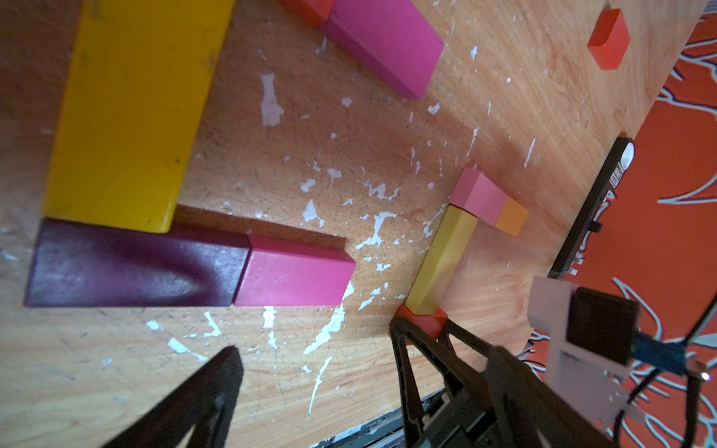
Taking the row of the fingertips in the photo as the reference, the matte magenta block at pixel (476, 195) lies above it.
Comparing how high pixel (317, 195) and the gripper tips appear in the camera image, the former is higher.
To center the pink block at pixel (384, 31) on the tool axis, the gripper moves 1 cm right and 11 cm up.
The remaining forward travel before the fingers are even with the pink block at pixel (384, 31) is 7 cm.
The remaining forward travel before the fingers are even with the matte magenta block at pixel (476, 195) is 12 cm.
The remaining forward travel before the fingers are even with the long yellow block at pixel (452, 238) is 11 cm.
